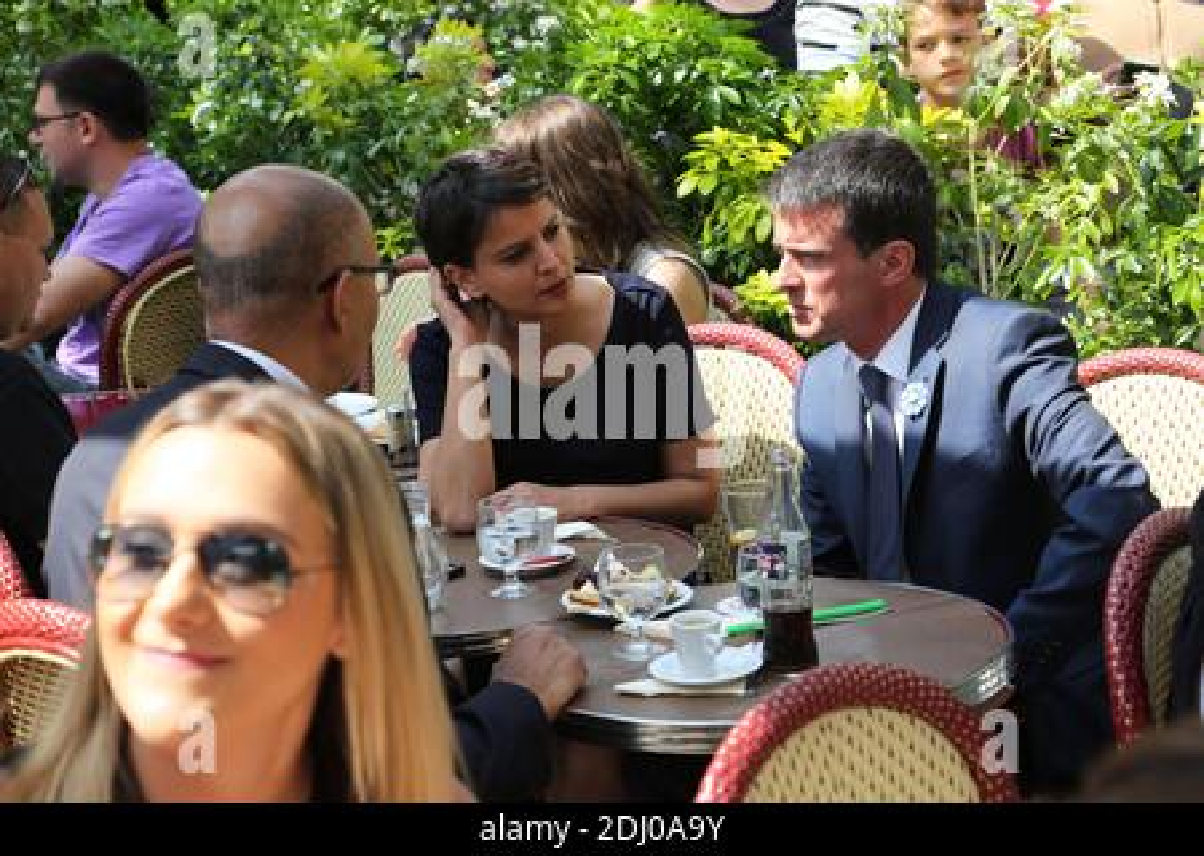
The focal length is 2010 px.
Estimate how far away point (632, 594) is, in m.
3.500
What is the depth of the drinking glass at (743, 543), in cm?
386.3
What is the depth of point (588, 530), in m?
4.211
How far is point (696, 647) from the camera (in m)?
3.184
